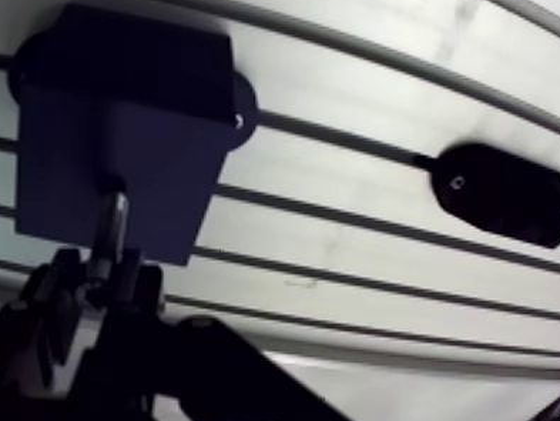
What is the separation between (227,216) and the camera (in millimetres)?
306

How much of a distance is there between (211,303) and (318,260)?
0.082m

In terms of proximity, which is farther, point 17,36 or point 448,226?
point 448,226

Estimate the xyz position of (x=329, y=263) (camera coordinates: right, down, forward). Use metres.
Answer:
(0.031, 0.032, 0.338)

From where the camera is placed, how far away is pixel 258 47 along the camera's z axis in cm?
23.7

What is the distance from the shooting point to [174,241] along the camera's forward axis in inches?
8.53

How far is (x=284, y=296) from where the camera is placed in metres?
0.357

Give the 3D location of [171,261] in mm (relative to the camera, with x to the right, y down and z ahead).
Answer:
(-45, 21, 224)

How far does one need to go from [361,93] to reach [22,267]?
0.774 ft

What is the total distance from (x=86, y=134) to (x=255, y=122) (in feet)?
0.312

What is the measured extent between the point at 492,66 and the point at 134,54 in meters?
0.170

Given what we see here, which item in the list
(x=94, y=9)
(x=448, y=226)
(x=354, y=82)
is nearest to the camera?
(x=94, y=9)

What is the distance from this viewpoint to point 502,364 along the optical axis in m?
0.455

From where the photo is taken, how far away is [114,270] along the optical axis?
0.163 metres

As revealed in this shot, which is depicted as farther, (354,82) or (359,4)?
(354,82)

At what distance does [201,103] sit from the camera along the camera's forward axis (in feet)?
0.605

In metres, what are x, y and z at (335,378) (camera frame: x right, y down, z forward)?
(0.047, 0.133, 0.422)

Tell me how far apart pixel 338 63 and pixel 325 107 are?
0.025 meters

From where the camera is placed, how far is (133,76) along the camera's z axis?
0.603ft

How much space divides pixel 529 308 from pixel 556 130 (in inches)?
7.03

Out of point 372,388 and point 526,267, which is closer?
point 526,267

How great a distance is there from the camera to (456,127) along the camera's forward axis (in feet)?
0.903

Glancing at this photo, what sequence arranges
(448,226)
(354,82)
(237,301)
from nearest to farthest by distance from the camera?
(354,82)
(448,226)
(237,301)
